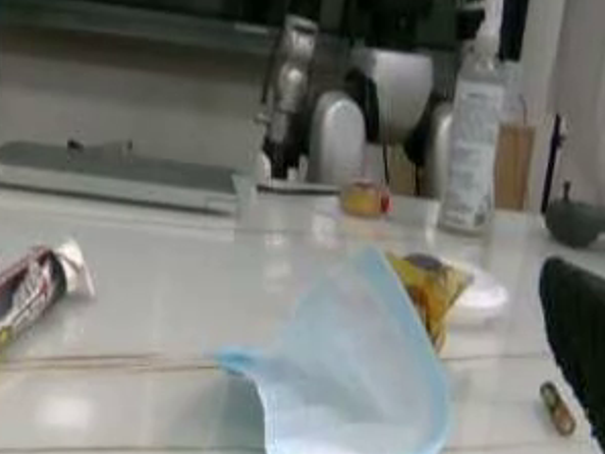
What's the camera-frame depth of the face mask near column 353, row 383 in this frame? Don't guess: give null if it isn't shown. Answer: 0.350 metres, roughly.
